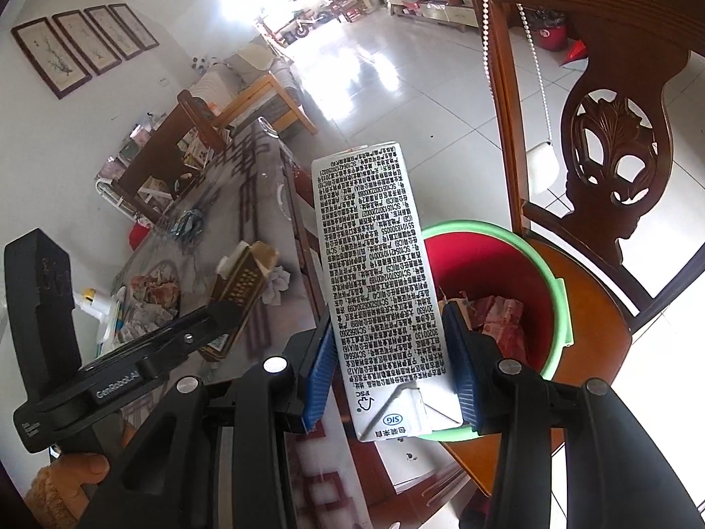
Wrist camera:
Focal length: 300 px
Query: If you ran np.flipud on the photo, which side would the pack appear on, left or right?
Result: left
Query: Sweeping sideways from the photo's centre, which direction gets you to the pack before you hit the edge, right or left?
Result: left
